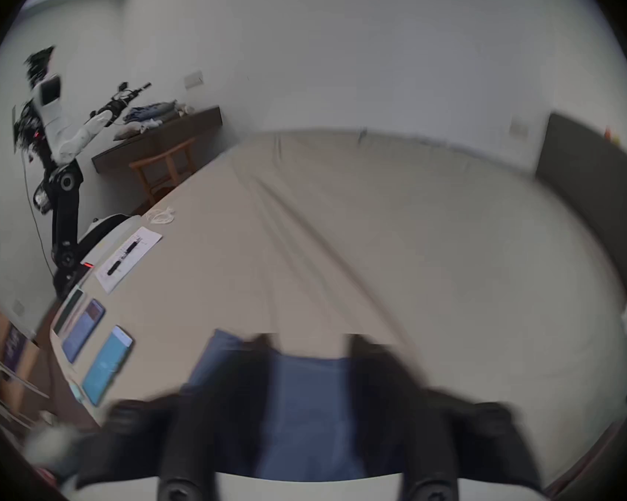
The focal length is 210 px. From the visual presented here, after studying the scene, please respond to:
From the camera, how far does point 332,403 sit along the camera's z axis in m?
0.21

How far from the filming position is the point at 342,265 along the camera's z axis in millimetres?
392

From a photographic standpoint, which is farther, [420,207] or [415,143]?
[415,143]

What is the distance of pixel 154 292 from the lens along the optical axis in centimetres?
34.7

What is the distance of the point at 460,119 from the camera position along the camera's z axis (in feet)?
2.89

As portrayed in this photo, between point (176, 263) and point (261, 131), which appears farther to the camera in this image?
point (261, 131)

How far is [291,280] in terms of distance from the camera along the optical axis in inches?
14.66

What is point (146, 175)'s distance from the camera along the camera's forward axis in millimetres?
1058

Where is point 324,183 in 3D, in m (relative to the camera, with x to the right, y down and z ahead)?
(0.034, -0.204, 0.625)

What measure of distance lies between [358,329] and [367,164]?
64.0cm

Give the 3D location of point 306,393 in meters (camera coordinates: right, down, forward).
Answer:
(-0.008, 0.174, 0.219)

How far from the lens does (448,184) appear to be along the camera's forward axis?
2.054 ft

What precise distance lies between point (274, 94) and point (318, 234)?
1104mm

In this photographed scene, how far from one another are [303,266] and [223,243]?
197 millimetres

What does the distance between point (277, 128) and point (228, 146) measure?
41.4 cm

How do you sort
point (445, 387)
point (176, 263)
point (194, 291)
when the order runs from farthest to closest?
point (176, 263), point (194, 291), point (445, 387)

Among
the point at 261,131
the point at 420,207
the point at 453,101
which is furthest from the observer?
the point at 261,131

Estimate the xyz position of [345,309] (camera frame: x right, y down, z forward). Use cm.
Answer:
(5.1, 9.5, 32.7)

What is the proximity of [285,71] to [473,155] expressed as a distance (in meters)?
1.22

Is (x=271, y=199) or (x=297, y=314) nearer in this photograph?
(x=297, y=314)

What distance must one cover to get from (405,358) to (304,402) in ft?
0.51

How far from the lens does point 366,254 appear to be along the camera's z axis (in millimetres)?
408

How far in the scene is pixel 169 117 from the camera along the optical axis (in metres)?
0.96
